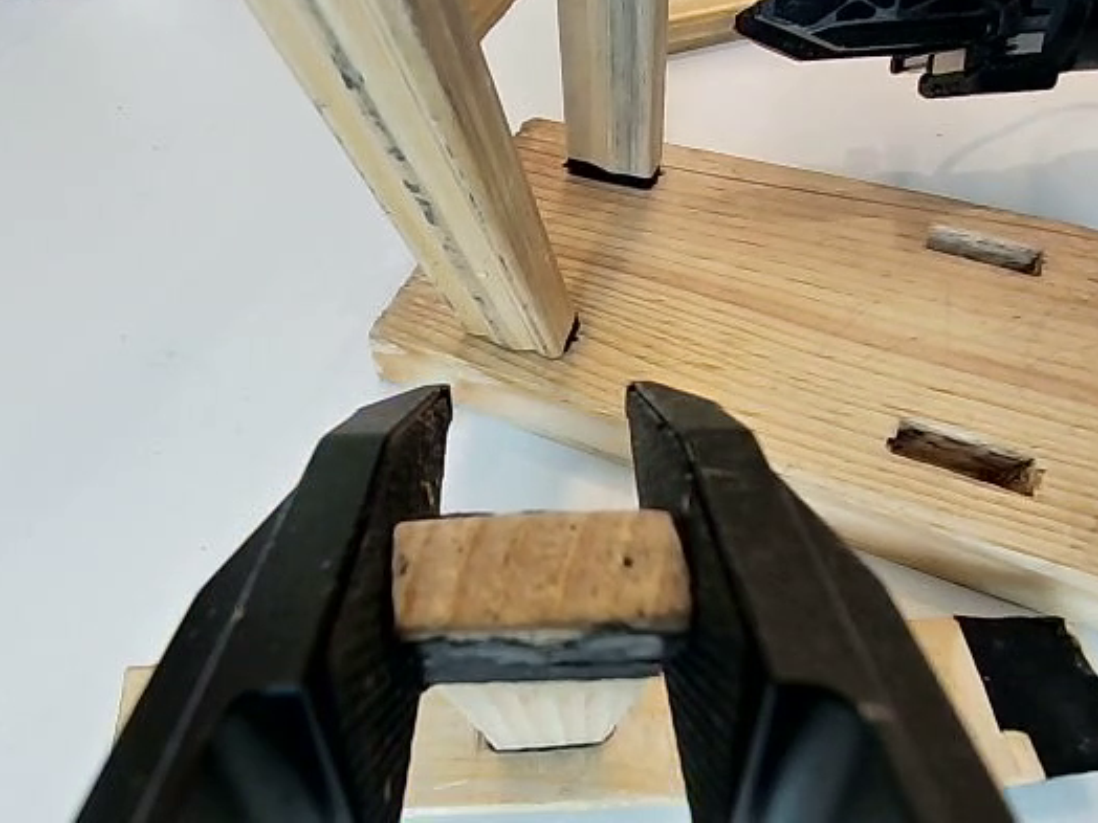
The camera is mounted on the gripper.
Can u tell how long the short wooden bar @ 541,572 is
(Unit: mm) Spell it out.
thirty-one millimetres
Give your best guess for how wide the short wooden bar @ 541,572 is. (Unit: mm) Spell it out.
eighteen millimetres
